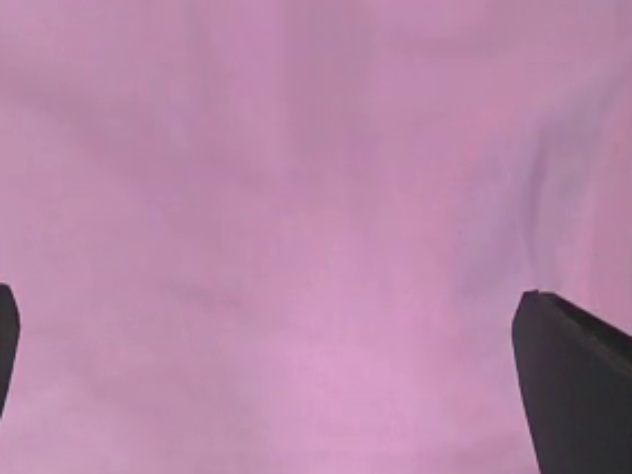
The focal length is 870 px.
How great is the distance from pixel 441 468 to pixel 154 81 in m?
0.194

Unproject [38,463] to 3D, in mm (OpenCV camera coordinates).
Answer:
(-122, 99, 380)

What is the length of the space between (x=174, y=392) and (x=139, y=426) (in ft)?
0.074

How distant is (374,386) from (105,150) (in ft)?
0.476

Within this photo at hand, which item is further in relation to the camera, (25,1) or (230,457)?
(230,457)

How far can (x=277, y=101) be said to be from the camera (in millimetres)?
340

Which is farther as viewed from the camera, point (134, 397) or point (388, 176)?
point (134, 397)

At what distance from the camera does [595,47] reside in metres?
0.323

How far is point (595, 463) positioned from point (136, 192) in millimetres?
265

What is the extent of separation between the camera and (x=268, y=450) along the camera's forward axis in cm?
36.7

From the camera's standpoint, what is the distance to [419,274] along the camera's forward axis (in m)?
0.346

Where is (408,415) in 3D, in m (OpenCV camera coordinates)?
(0.037, 0.072, 0.357)

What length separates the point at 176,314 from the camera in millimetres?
360

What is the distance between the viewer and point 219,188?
34.9 centimetres

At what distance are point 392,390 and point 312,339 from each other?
0.125 ft

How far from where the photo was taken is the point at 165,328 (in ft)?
1.188

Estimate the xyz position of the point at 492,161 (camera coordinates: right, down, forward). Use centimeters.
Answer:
(6.7, -2.9, 33.5)

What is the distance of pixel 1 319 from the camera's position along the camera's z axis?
0.464 feet

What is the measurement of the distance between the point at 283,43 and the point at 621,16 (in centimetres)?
12.6

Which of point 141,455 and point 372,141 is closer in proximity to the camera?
point 372,141

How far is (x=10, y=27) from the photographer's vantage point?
1.136 ft
